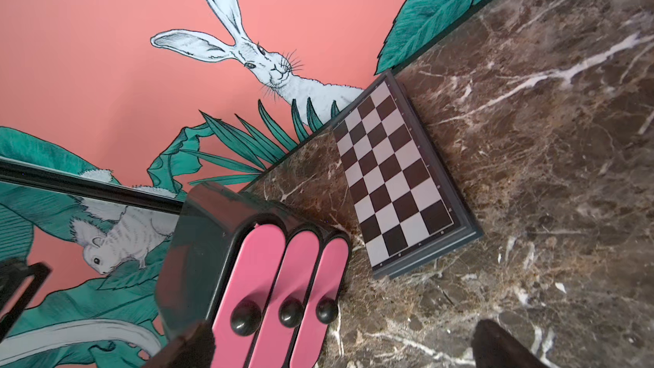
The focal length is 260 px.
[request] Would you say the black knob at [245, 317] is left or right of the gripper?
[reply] Left
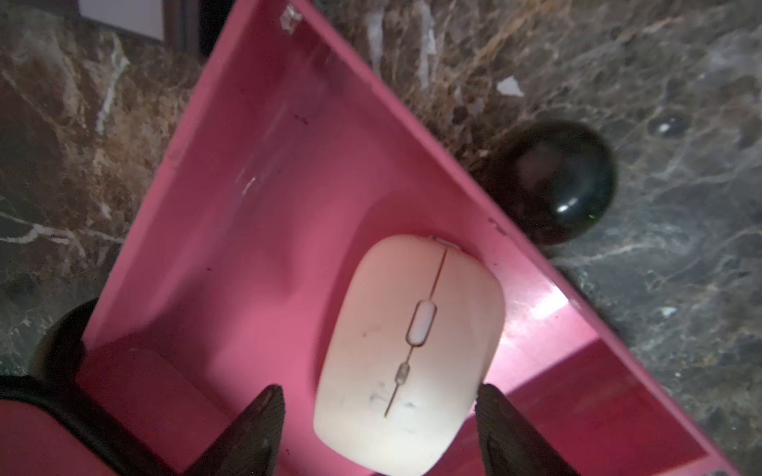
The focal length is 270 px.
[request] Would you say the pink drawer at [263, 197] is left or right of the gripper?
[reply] Left
